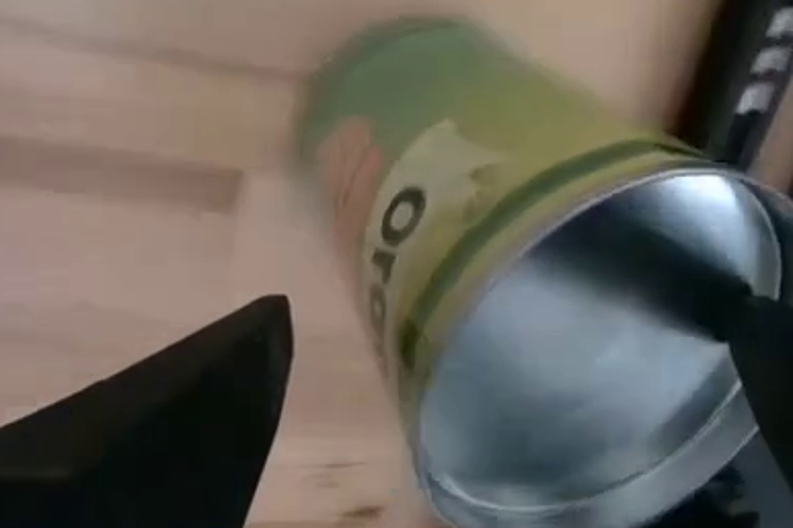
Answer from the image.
Euclidean distance to the can from fingertips - 2.2 cm.
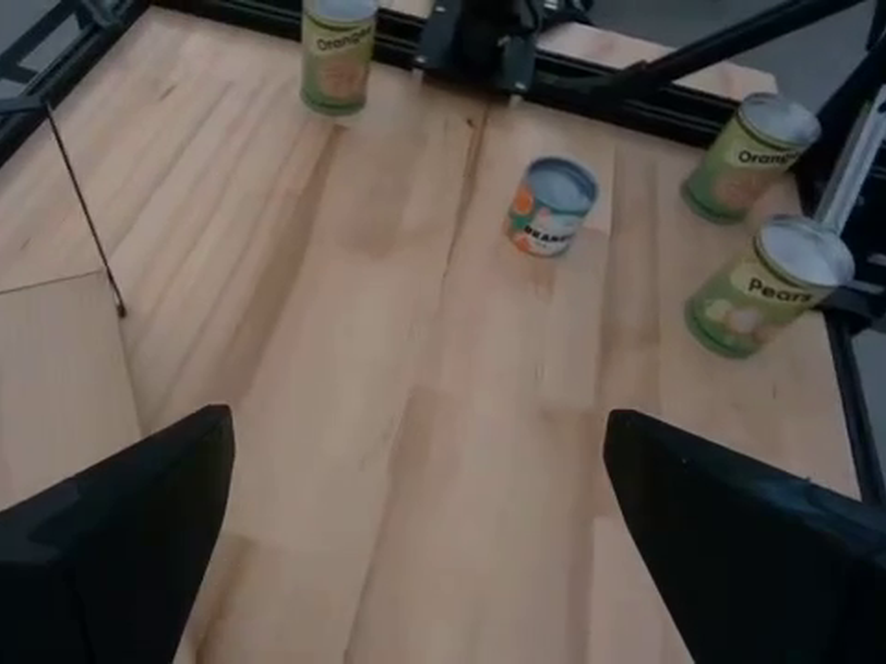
Euclidean distance to the blue-topped can from fingertips - 42.4 cm.
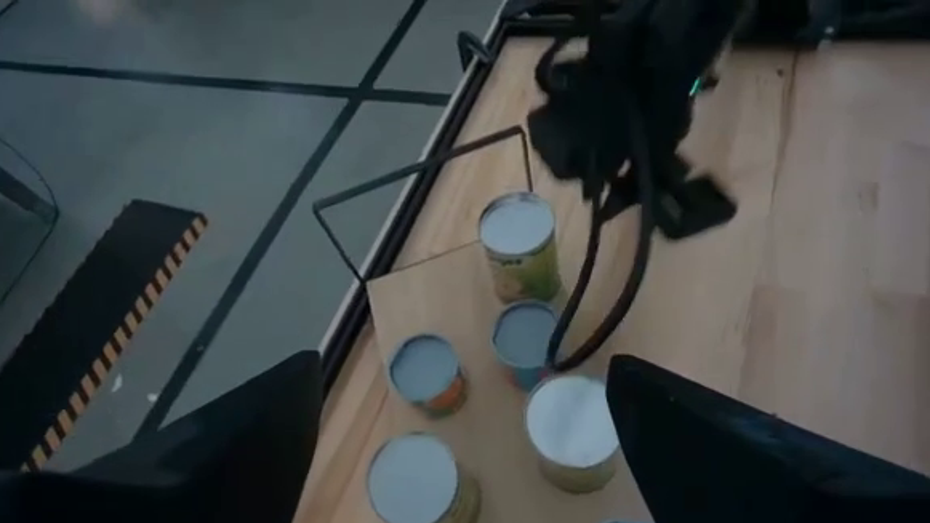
Euclidean distance to the blue-topped can at (524, 328) from fingertips - 34.7 cm.
